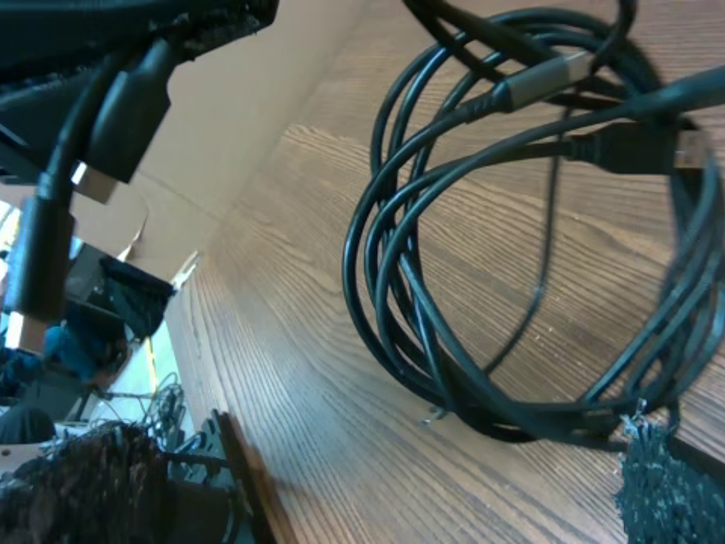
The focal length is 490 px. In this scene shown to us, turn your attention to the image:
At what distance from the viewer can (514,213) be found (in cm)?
40.2

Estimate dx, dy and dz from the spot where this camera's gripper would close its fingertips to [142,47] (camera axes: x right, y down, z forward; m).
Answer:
(-0.057, -0.087, 0.023)

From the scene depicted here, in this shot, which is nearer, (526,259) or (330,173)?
(526,259)

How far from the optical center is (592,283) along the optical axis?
0.321m

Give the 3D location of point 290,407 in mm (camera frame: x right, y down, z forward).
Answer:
(-73, 139, 509)

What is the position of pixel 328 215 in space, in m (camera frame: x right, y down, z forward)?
(-0.043, -0.074, 0.643)

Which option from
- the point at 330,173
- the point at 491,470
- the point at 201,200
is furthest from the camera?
the point at 201,200

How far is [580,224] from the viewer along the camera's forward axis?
0.349 m

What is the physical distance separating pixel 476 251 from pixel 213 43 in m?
0.324

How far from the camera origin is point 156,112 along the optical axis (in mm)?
120

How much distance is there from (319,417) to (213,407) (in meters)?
0.221

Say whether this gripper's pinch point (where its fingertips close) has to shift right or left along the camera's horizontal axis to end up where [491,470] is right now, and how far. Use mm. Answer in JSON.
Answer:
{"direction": "right", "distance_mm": 79}

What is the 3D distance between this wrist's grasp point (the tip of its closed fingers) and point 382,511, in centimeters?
30.7

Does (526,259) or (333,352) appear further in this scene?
(333,352)

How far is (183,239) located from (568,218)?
0.732m

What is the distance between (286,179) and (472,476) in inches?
23.38

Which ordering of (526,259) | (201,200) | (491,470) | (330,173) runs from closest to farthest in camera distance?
(491,470), (526,259), (330,173), (201,200)

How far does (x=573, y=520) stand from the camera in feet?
0.874

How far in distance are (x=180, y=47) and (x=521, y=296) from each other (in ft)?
0.979

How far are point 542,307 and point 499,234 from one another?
8.6 cm

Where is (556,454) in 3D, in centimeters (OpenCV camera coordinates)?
(11.7, 11.0, 28.9)

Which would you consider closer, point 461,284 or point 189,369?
point 461,284

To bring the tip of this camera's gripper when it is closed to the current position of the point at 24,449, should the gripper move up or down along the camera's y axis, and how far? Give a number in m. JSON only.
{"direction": "down", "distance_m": 0.091}

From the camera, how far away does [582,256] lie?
1.104 feet

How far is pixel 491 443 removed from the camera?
324mm

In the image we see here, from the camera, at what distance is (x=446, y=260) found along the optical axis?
437mm

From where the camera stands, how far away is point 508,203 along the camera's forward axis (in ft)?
1.351
